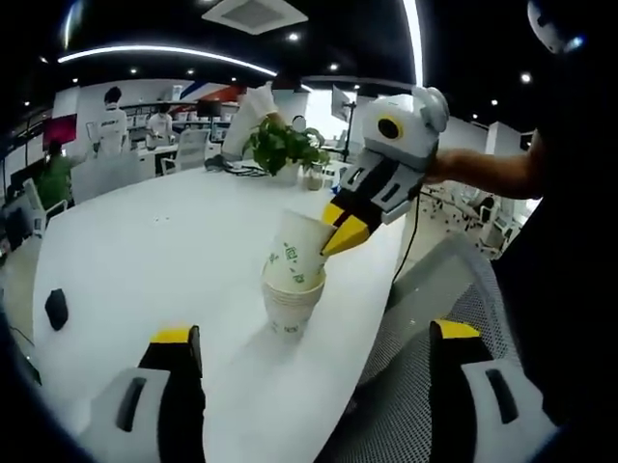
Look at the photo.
### If each object's y is its pixel distance from the top edge of the image, which is farther from zero, the plant or the plain cup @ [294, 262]?
the plain cup

### If an editor dragged the two together until they overlapped, respecting occlusion by depth, which of the plant or the plain cup would stay fully visible?
the plain cup

### Towing the plain cup and the plant away from the lens together, is the plant the trailing one?
no

